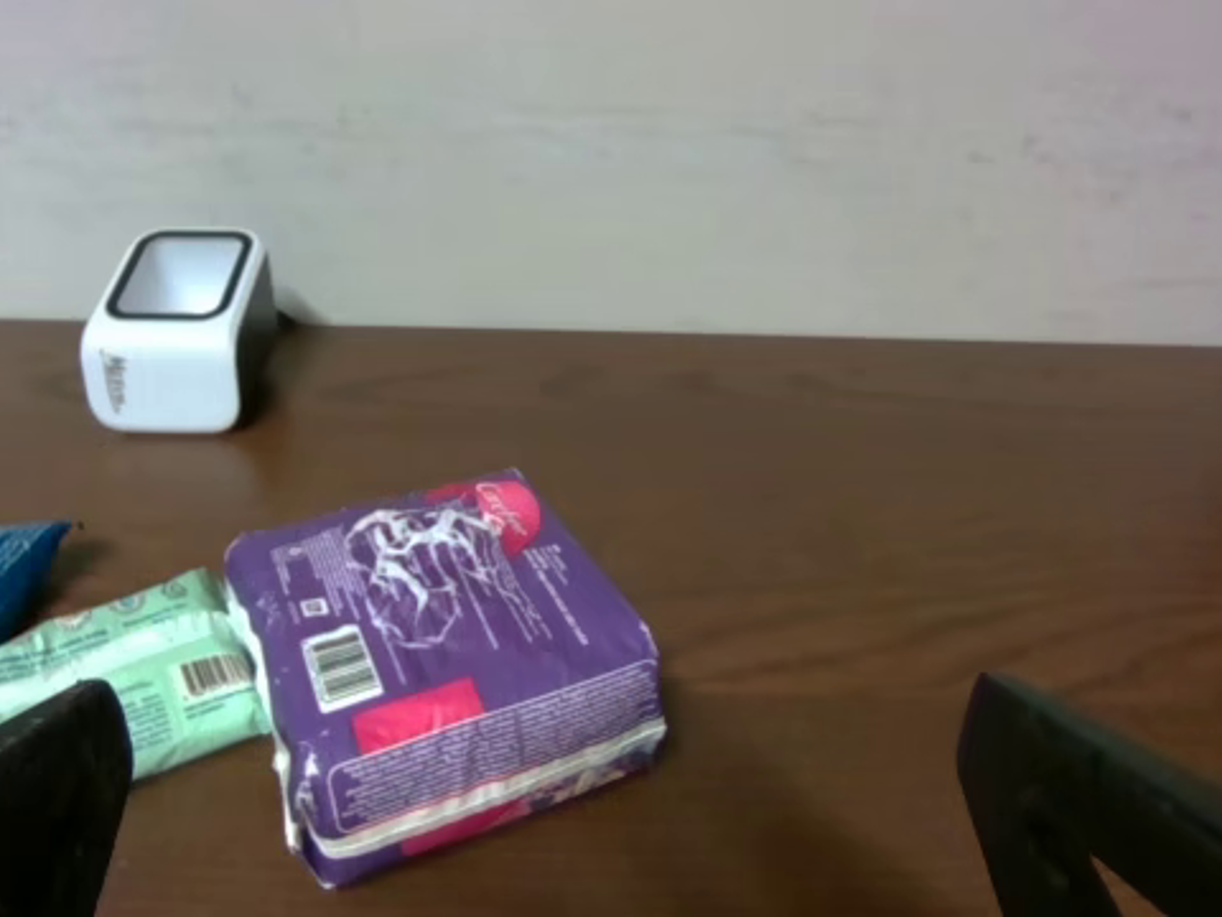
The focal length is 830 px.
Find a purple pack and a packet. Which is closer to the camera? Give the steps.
Purple pack: at (456, 666), depth ~ 25.1 cm
Packet: at (151, 640), depth ~ 29.0 cm
Compare the depths: 25.1 < 29.0
Closer to the camera: purple pack
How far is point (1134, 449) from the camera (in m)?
0.482
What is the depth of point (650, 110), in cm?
53.8
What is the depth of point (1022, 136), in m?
0.543
